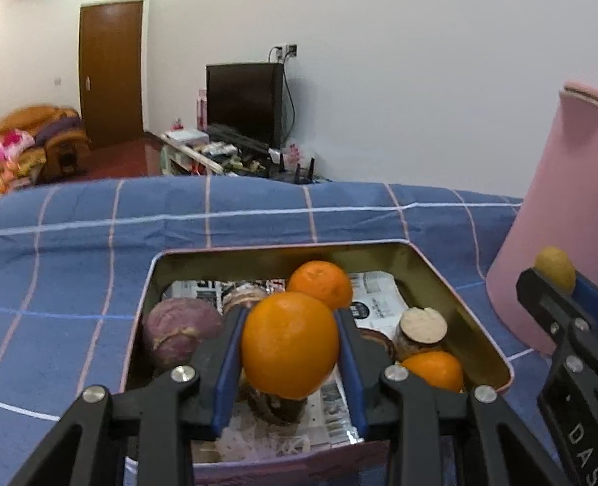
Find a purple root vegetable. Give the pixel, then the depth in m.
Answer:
(181,330), 0.143 m

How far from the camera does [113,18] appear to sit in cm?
261.7

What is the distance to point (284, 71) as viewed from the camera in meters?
1.463

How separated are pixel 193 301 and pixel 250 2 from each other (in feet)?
6.765

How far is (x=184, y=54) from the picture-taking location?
2325 millimetres

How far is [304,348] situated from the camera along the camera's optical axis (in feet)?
0.310

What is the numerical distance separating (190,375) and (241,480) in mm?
66

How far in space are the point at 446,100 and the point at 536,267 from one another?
1024 mm

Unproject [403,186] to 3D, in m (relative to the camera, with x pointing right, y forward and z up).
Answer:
(0.113, 0.309, 0.061)

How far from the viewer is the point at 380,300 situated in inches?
9.64

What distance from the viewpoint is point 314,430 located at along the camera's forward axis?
14.7 cm

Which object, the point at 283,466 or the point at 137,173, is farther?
the point at 137,173

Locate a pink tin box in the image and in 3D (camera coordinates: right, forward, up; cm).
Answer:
(467, 315), at (10.9, 17.1, -4.7)

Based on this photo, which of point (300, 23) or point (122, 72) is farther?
point (122, 72)

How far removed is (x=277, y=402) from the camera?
0.137m

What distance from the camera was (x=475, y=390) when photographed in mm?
66

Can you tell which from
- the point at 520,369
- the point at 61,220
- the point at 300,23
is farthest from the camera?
the point at 300,23

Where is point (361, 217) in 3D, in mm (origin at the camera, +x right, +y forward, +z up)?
(57, 275, 23)

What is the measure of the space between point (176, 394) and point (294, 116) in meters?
1.603
